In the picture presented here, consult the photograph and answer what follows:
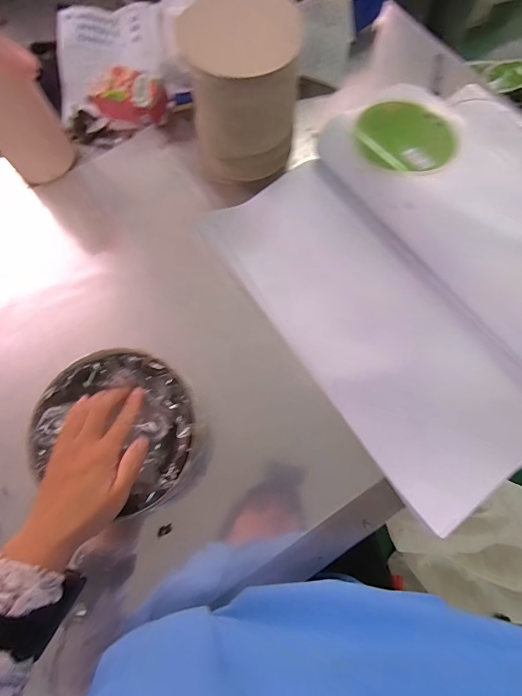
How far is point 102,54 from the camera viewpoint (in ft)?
2.067

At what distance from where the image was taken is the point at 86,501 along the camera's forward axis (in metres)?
0.323

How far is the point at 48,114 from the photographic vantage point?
0.504 m

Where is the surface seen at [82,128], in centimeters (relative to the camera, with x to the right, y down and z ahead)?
(-29.6, -36.3, 59.1)

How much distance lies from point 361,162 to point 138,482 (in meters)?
0.479

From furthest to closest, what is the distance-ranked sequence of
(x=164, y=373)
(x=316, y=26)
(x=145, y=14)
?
(x=145, y=14)
(x=316, y=26)
(x=164, y=373)

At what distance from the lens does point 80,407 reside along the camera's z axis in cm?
37.9

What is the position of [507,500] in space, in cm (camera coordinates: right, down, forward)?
(56.5, 34.8, 81.7)

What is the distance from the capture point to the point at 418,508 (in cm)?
38.9

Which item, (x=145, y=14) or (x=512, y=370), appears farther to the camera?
(x=145, y=14)

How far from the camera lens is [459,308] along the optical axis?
43.9 cm

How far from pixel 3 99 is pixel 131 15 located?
35.2cm

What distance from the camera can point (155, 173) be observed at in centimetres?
63.1

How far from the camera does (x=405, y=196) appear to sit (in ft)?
1.501

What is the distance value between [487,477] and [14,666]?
1.537 ft

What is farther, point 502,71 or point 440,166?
point 502,71

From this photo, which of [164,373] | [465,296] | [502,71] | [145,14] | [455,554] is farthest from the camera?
[502,71]

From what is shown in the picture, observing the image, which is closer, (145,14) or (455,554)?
(145,14)

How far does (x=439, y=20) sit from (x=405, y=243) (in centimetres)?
136.7

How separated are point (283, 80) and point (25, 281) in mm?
558

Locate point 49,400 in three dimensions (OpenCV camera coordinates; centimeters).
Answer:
(-22.9, 5.7, 38.6)

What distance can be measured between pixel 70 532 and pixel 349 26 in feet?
2.647

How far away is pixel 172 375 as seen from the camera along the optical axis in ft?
1.261
